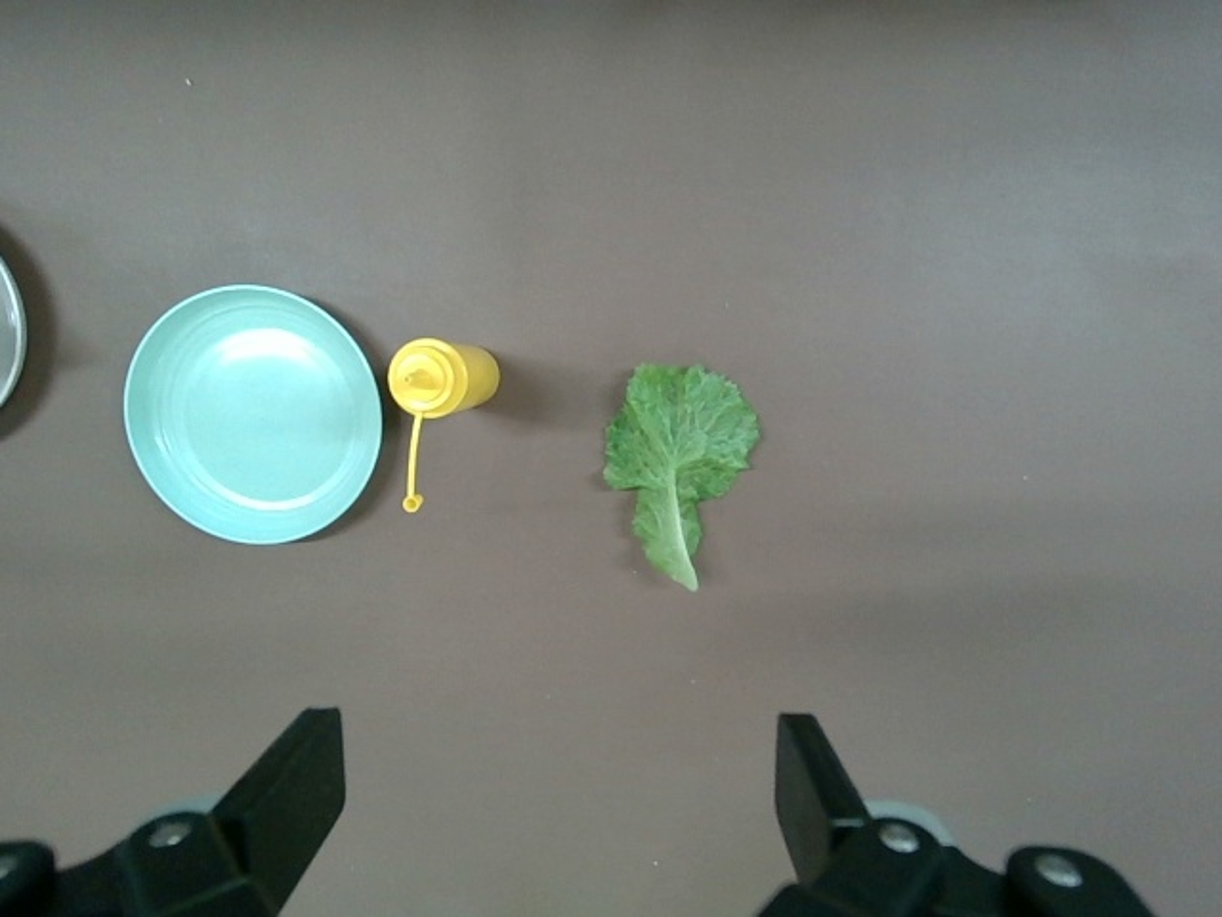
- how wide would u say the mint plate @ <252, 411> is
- 19.7 centimeters, roughly.
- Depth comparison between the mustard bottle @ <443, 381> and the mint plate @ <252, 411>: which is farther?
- The mint plate lies farther out.
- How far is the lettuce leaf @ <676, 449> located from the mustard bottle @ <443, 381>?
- About 20.3 centimeters apart.
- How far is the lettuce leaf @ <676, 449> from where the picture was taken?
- I'd estimate 56.6 centimeters.
